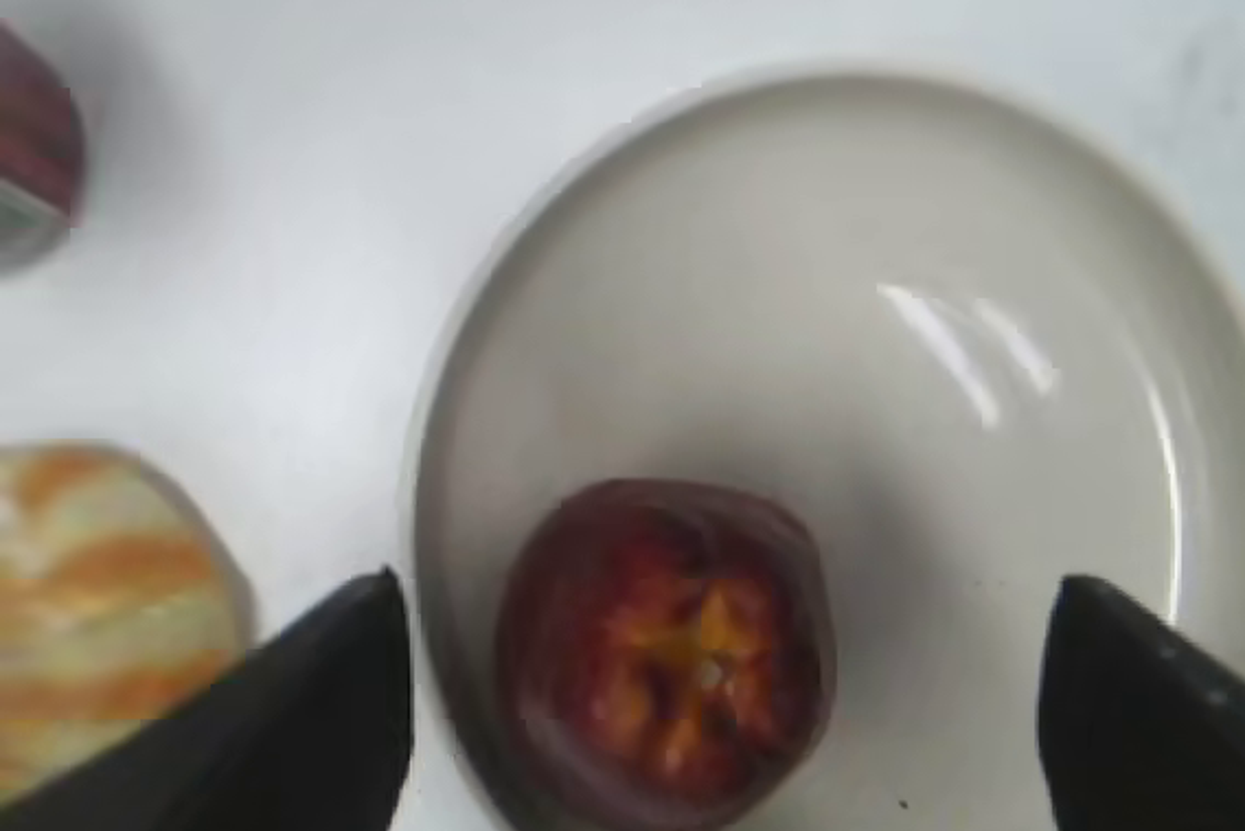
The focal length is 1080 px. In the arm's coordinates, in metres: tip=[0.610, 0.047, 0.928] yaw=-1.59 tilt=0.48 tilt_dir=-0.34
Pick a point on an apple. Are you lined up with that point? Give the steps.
Apple: at (665, 628)
Going straight down, the gripper lands at: (648, 580)
Gap right in the image ≈ 0.002 m
Gap up in the image ≈ -0.008 m
Image right, in the arm's axes = (cos(yaw), sin(yaw)) = (cos(-1.59), sin(-1.59)) = (-0.019, -1.000)
Image up, in the arm's axes = (-sin(yaw), cos(yaw)) = (1.000, -0.019)
Move = gap right × image right + gap up × image up = 0.002 × (-0.019, -1.000) + (-0.008) × (1.000, -0.019) = (-0.008, -0.002) m
Goal = tip + move = (0.610, 0.047) + (-0.008, -0.002) = (0.602, 0.045) m
Length of the move = √((-0.008)² + (-0.002)²) = 0.008 m
Lined up (within 0.02 m)? 0.008 < 0.02, so yes
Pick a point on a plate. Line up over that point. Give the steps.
Plate: at (869, 299)
Going straight down, the gripper lands at: (648, 580)
Gap right in the image ≈ 0.063 m
Gap up in the image ≈ 0.063 m
Image right, in the arm's axes = (cos(yaw), sin(yaw)) = (cos(-1.59), sin(-1.59)) = (-0.019, -1.000)
Image up, in the arm's axes = (-sin(yaw), cos(yaw)) = (1.000, -0.019)
Move = gap right × image right + gap up × image up = 0.063 × (-0.019, -1.000) + 0.063 × (1.000, -0.019) = (0.062, -0.064) m
Goal = tip + move = (0.610, 0.047) + (0.062, -0.064) = (0.672, -0.017) m
Length of the move = √(0.062² + (-0.064)²) = 0.089 m
Lined up before moving (within 0.02 m)? 0.089 ≥ 0.02, so no
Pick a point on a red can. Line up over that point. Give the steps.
Red can: at (40, 128)
Going straight down, the gripper lands at: (648, 580)
Gap right in the image ≈ -0.119 m
Gap up in the image ≈ 0.086 m
Image right, in the arm's axes = (cos(yaw), sin(yaw)) = (cos(-1.59), sin(-1.59)) = (-0.019, -1.000)
Image up, in the arm's axes = (-sin(yaw), cos(yaw)) = (1.000, -0.019)
Move = gap right × image right + gap up × image up = -0.119 × (-0.019, -1.000) + 0.086 × (1.000, -0.019) = (0.088, 0.117) m
Goal = tip + move = (0.610, 0.047) + (0.088, 0.117) = (0.698, 0.164) m
Length of the move = √(0.088² + 0.117²) = 0.146 m
Lined up before moving (within 0.02 m)? 0.146 ≥ 0.02, so no
